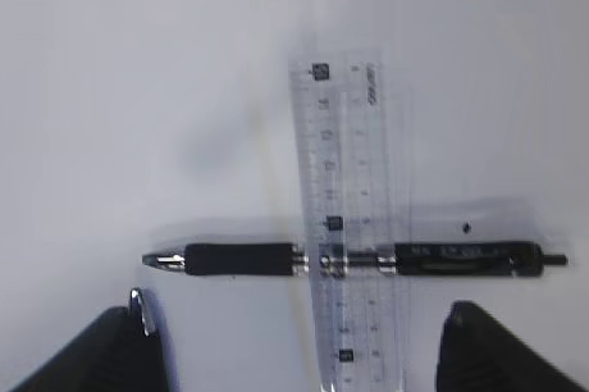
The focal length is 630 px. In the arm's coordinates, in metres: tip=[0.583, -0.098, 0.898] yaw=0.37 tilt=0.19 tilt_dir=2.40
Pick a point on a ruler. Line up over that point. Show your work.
Ruler: at (337, 92)
Where the gripper would land: (302, 194)
Gap right in the image ≈ 0.012 m
Gap up in the image ≈ 0.035 m
Image right, in the arm's axes = (cos(yaw), sin(yaw)) = (cos(0.37), sin(0.37)) = (0.932, 0.362)
Image up, in the arm's axes = (-sin(yaw), cos(yaw)) = (-0.362, 0.932)
Move = gap right × image right + gap up × image up = 0.012 × (0.932, 0.362) + 0.035 × (-0.362, 0.932) = (-0.001, 0.037) m
Target = tip + move = (0.583, -0.098) + (-0.001, 0.037) = (0.582, -0.061) m
Length of the move = √((-0.001)² + 0.037²) = 0.037 m
Already lined up (within 0.02 m)? 0.037 ≥ 0.02, so no
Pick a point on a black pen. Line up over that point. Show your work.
Black pen: at (506, 259)
Where the gripper would land: (302, 194)
Gap right in the image ≈ 0.069 m
Gap up in the image ≈ -0.021 m
Image right, in the arm's axes = (cos(yaw), sin(yaw)) = (cos(0.37), sin(0.37)) = (0.932, 0.362)
Image up, in the arm's axes = (-sin(yaw), cos(yaw)) = (-0.362, 0.932)
Move = gap right × image right + gap up × image up = 0.069 × (0.932, 0.362) + (-0.021) × (-0.362, 0.932) = (0.072, 0.005) m
Target = tip + move = (0.583, -0.098) + (0.072, 0.005) = (0.655, -0.093) m
Length of the move = √(0.072² + 0.005²) = 0.072 m
Already lined up (within 0.02 m)? 0.072 ≥ 0.02, so no
